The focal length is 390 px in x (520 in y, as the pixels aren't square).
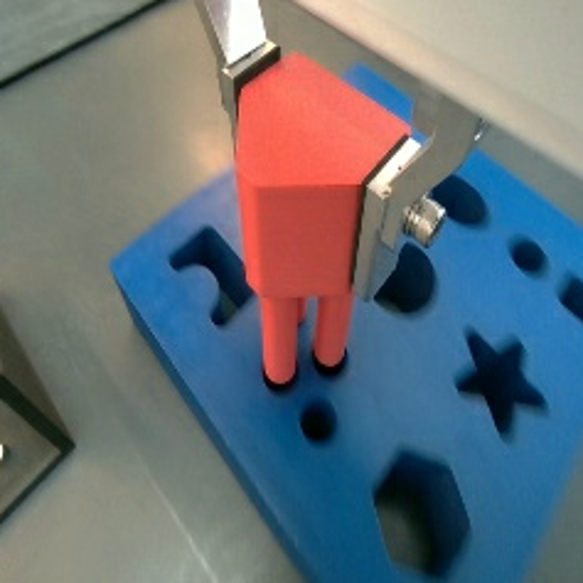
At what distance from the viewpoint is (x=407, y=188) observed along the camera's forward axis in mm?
106

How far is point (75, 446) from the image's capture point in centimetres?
22.3

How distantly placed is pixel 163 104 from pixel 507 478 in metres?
0.351

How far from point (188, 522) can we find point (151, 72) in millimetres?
326

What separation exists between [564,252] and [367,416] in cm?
15.4

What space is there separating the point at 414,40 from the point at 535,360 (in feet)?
0.584

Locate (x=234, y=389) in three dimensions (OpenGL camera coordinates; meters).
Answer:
(-0.028, -0.037, -0.189)

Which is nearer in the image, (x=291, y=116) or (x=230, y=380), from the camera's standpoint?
(x=291, y=116)

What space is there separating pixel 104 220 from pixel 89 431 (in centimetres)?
13.0

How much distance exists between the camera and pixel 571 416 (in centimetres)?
18.9

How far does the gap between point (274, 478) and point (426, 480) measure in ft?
0.261

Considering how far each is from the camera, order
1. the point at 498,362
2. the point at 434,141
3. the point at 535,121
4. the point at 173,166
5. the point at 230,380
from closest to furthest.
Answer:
the point at 535,121, the point at 434,141, the point at 230,380, the point at 498,362, the point at 173,166

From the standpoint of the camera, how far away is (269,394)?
18.9 centimetres

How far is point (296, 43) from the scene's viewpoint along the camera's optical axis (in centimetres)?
41.4

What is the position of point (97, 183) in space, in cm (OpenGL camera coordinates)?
(-16.1, 6.7, -31.7)

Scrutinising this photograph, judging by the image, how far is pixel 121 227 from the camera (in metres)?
0.297

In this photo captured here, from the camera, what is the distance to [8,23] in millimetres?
365

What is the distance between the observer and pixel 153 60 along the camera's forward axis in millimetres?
394

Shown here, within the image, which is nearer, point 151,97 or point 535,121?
point 535,121

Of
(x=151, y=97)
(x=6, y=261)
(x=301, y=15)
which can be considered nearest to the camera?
(x=6, y=261)

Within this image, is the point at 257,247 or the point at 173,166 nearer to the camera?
the point at 257,247

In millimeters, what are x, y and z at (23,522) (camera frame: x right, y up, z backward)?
(-146, -95, -206)

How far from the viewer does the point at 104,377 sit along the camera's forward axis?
243mm
